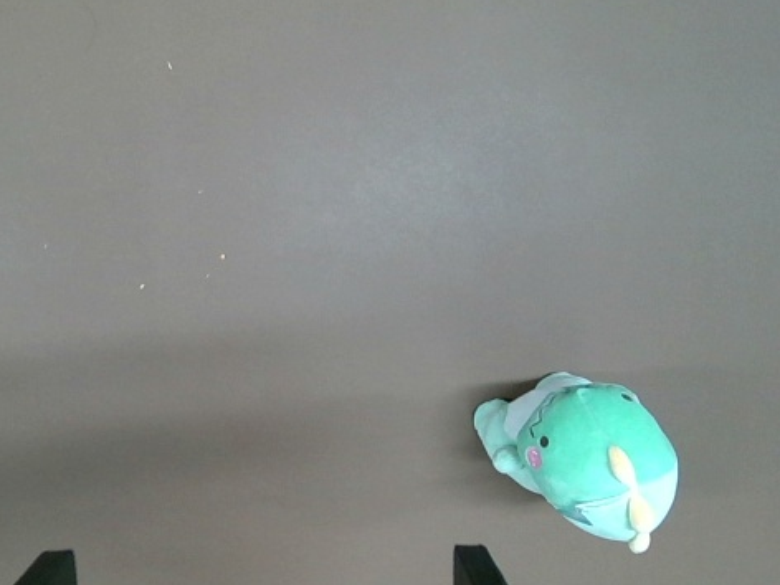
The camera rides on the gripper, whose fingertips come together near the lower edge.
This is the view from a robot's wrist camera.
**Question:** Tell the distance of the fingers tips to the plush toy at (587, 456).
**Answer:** approximately 34.1 centimeters

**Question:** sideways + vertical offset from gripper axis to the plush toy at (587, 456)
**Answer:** right 20.5 centimeters, down 6.1 centimeters

